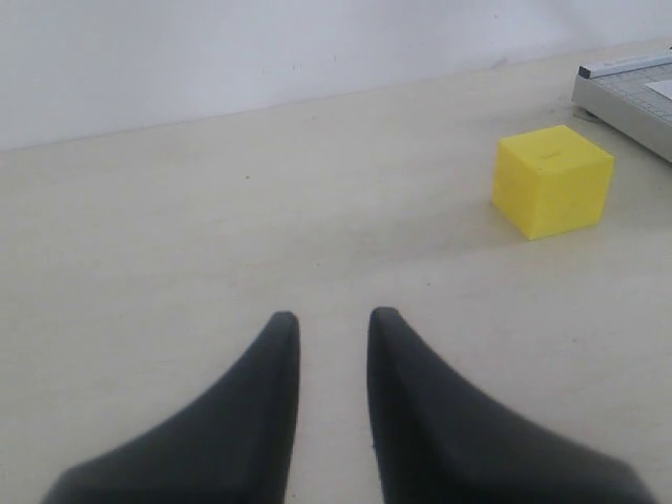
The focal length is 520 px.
What depth does the camera see the cube near <551, 182> at? Tell me briefly.
Roughly 37.8 cm.
Taking point <167, 441> as the reference, how far behind it is the trimmer board near <630, 95> in depth? Tell me briefly.
The trimmer board near <630, 95> sits 44.9 cm further back.
Which one is more in the foreground, point <546, 406> or point <624, 36>? Tell me briefly.
Point <546, 406>, it seems.
Range to point <393, 46>? Tell me briefly.
Roughly 64.4 cm from the viewpoint.
What margin of depth does point <531, 126> have over point <109, 281>? Tell me briefly.
I'd say 14.7 cm.
